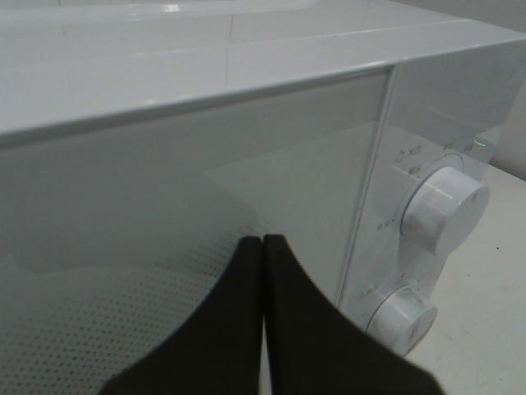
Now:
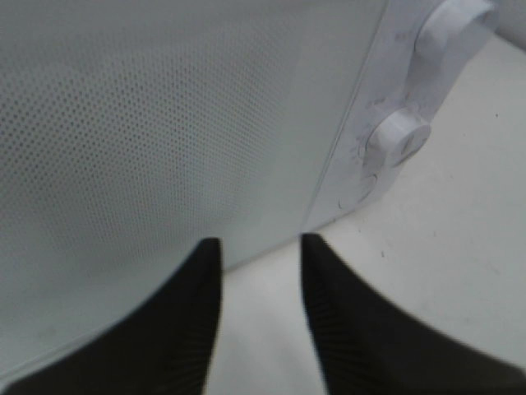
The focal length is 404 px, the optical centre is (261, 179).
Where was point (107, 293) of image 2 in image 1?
out of view
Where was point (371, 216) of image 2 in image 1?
hidden
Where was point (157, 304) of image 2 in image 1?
on the gripper
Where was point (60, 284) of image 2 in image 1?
out of view
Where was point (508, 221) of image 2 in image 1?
out of view
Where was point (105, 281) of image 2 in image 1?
out of view
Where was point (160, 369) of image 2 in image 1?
on the gripper
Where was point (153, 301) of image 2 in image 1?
on the gripper
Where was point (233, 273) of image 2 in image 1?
out of view
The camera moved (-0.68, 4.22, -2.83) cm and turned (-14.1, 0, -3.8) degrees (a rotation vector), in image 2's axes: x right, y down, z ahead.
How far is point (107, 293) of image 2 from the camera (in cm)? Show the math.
Same point in image 1: out of view, so can't triangulate
Depth by eye ≈ 22.4 cm
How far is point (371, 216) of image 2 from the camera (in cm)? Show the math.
Same point in image 1: hidden, so can't triangulate
Depth by eye ≈ 35.8 cm
